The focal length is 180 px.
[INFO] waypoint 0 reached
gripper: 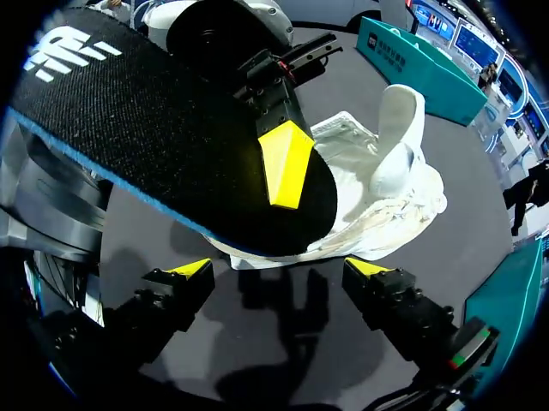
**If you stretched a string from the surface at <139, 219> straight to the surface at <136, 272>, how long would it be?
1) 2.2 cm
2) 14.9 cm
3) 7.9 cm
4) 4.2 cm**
3

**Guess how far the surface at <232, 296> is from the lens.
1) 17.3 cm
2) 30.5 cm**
1

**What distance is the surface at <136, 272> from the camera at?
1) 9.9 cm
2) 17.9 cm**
2

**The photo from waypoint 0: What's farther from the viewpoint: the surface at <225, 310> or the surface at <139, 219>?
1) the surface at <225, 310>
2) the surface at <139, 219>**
2

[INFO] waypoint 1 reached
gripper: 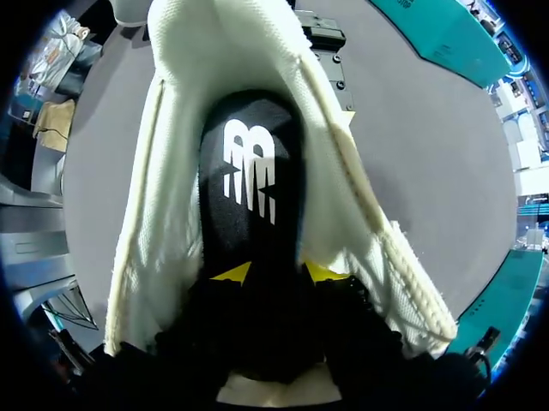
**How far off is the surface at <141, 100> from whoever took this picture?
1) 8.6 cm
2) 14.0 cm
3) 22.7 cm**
2

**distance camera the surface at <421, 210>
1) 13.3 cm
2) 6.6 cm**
1

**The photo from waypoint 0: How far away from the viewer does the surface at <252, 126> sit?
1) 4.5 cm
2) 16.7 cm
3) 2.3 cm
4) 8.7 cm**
4

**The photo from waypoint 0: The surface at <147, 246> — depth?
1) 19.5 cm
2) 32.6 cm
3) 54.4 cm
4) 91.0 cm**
1

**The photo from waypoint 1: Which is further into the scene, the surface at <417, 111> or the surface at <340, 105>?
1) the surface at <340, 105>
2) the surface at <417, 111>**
2

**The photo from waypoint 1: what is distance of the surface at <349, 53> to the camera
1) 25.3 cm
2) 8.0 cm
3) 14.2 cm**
3

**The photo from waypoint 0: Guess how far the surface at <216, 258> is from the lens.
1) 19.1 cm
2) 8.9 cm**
1

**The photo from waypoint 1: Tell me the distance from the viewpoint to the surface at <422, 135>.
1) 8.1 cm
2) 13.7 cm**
2

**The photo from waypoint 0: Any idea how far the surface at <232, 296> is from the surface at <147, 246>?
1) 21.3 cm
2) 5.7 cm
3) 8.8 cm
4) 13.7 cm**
4

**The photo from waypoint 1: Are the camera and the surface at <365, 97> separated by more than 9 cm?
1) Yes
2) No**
1

